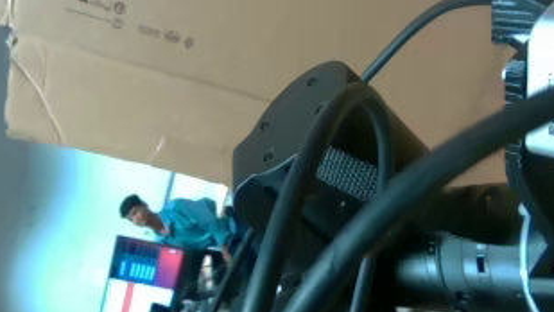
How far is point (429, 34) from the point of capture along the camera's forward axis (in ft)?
2.816

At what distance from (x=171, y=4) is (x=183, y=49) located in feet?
0.200

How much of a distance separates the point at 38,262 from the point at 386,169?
14.046 ft

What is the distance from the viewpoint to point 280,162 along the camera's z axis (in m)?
0.219

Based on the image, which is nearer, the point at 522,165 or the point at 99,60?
the point at 522,165

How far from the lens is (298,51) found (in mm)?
835

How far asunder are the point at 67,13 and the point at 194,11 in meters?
0.170

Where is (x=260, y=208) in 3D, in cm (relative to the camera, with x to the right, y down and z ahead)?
(-0.7, 2.1, 23.1)

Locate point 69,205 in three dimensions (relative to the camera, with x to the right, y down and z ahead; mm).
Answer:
(-1449, 343, 3955)

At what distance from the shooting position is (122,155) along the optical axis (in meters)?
0.840

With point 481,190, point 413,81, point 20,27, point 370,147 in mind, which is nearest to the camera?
point 370,147

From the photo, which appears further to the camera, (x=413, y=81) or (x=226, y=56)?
(x=413, y=81)

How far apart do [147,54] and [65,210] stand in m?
3.449

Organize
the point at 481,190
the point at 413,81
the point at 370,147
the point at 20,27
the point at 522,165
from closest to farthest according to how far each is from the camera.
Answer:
the point at 522,165 < the point at 370,147 < the point at 481,190 < the point at 20,27 < the point at 413,81

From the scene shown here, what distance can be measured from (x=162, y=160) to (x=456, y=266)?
0.667 meters

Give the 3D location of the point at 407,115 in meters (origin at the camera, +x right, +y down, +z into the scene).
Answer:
(0.194, -0.059, 0.893)

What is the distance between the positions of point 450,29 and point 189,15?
371mm

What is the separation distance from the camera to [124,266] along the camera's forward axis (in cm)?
399.6

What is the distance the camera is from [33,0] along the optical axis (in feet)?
2.526

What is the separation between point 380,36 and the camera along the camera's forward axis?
84.5 cm

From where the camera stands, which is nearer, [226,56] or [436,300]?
[436,300]

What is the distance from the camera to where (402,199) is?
0.084 meters

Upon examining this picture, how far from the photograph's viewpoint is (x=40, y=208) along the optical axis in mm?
3937
